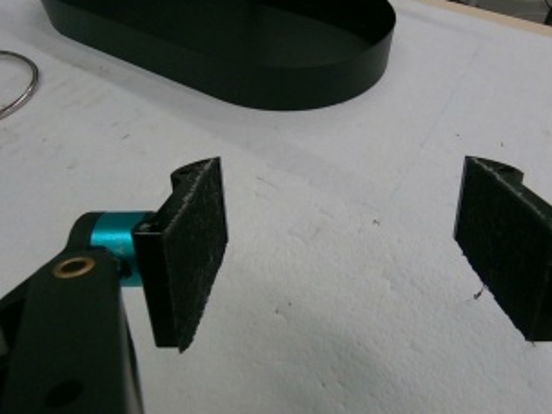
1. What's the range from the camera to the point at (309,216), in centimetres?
18.8 centimetres
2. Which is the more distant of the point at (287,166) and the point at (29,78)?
The point at (29,78)
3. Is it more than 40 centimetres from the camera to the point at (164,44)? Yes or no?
No
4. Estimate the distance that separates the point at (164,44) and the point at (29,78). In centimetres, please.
9.9 centimetres
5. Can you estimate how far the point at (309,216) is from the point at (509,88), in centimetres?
18.1 centimetres
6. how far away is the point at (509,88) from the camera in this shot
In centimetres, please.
25.7 centimetres
